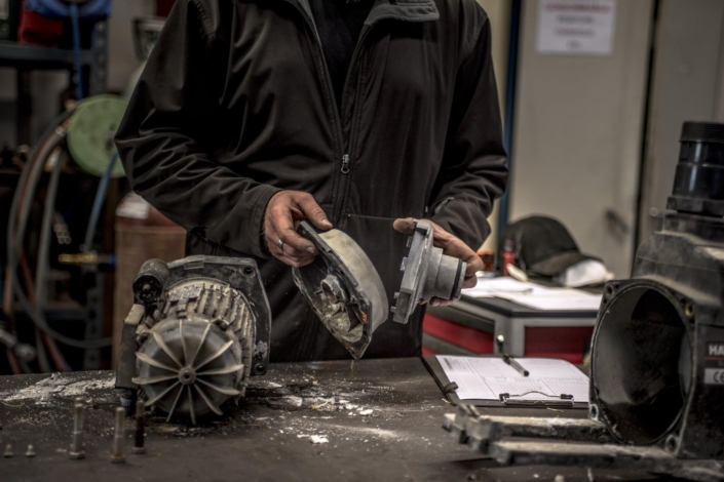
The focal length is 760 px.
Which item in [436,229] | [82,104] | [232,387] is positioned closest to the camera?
[232,387]

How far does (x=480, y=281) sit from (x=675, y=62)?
5.33 feet

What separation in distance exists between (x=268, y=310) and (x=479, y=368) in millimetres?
439

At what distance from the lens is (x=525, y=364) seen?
150 cm

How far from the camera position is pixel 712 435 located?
91 centimetres

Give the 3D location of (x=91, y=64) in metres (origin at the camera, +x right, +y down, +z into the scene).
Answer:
(-0.93, -0.61, 2.63)

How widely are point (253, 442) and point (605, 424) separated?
1.59ft

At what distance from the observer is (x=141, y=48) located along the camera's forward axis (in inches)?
109

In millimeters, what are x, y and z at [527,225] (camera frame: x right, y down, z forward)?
(584, -56, 2691)

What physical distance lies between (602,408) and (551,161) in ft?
7.65

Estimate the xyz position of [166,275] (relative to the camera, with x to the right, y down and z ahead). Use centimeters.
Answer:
(-30, 5, 117)

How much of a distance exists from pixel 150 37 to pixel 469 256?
72.6 inches

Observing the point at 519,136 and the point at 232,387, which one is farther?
the point at 519,136

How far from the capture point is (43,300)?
2721 millimetres

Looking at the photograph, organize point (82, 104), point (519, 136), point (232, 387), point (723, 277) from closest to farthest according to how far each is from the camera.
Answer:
point (723, 277), point (232, 387), point (82, 104), point (519, 136)

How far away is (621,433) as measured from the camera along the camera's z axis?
3.41ft

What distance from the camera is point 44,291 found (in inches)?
109

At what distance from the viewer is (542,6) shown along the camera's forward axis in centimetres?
316

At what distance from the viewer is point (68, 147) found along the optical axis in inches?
103

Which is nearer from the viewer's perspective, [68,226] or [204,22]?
[204,22]

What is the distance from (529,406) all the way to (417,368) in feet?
0.86

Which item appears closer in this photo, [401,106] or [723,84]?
[401,106]

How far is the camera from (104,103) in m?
2.56
